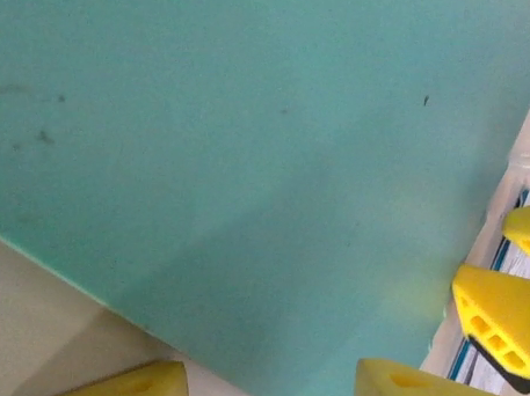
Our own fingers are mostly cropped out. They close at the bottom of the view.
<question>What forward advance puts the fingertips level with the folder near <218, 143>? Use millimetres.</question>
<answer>12 mm</answer>
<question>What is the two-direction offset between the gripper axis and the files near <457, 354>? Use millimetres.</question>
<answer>127 mm to the right, 146 mm down</answer>
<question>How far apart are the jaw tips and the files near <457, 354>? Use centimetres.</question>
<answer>25.3 cm</answer>
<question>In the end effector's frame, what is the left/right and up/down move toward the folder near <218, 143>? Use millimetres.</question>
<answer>10 mm to the left, 47 mm up</answer>
